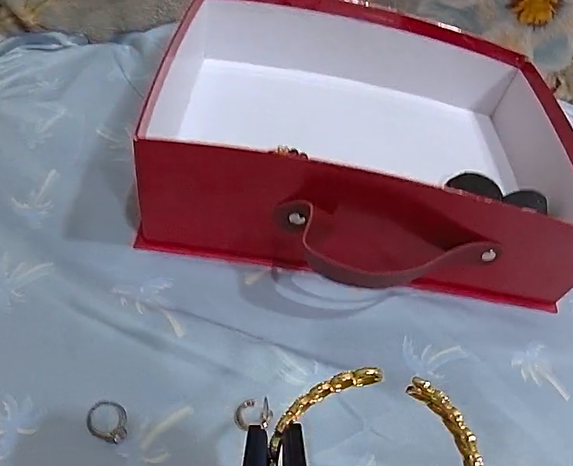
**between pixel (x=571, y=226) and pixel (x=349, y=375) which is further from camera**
Comparing pixel (x=349, y=375) and pixel (x=571, y=226), the more distant object is pixel (x=571, y=226).

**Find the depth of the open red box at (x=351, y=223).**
Measured from the camera, the open red box at (x=351, y=223) is 11.1 inches away.

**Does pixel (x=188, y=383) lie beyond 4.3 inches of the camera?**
yes

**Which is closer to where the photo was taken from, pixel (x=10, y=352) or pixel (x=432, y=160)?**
Depth-wise, of pixel (x=10, y=352) and pixel (x=432, y=160), the nearer is pixel (x=10, y=352).

